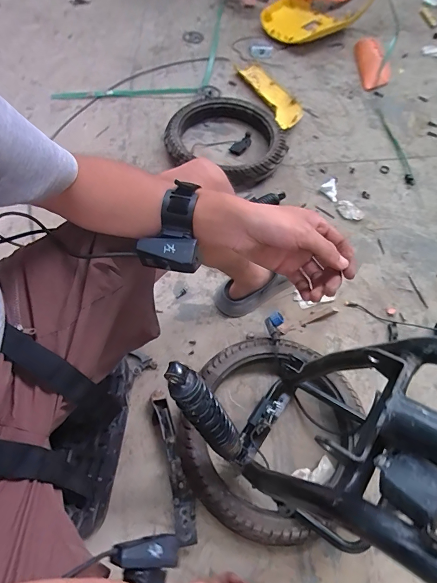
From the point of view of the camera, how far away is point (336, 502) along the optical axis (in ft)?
1.07

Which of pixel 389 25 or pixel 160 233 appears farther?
pixel 389 25

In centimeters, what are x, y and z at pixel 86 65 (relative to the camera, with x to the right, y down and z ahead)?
(-46.7, -80.1, 123.4)

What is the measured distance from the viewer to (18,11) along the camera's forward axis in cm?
133.9

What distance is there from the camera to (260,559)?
2.053 ft

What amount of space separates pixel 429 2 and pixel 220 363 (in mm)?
1715

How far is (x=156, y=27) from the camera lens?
1313 millimetres

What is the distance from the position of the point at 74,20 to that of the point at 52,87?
388 mm

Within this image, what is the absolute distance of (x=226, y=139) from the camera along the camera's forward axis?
1082 millimetres

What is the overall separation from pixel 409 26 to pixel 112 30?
1.19 metres

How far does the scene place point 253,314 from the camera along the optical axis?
0.84m

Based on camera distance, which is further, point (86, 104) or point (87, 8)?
point (87, 8)

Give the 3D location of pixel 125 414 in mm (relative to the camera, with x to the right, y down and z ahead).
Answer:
(-185, 245, 693)

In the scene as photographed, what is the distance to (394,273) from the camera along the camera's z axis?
0.93 m

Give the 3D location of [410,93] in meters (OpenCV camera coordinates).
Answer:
(0.683, -0.706, 1.239)

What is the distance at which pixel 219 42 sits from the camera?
4.240 feet

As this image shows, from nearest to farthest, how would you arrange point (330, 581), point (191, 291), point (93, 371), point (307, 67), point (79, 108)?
point (93, 371) < point (330, 581) < point (191, 291) < point (79, 108) < point (307, 67)

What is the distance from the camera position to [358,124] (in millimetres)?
1151

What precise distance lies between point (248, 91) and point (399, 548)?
125.4 centimetres

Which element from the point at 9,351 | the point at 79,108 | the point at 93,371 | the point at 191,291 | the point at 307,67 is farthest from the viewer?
the point at 307,67

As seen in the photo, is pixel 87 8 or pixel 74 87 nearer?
pixel 74 87

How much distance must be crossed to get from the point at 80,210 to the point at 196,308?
18.92 inches

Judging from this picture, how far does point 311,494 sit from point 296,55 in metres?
1.43
